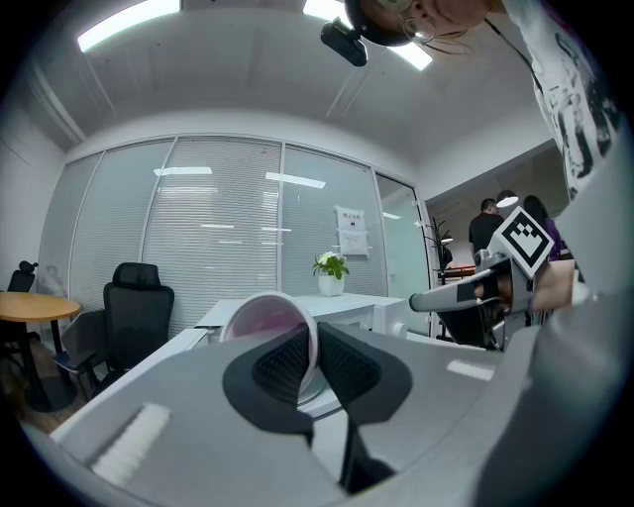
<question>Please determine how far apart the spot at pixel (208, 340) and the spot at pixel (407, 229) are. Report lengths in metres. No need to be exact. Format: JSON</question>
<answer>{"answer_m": 2.3}</answer>
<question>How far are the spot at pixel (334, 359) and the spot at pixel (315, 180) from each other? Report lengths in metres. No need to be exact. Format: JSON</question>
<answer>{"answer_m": 1.5}</answer>
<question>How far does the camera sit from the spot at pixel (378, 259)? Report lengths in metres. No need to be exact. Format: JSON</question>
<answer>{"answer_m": 1.5}</answer>
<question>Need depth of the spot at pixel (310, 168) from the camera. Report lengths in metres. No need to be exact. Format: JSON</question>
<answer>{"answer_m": 1.4}</answer>
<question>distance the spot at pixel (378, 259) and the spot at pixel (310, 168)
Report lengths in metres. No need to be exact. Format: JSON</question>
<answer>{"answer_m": 1.2}</answer>
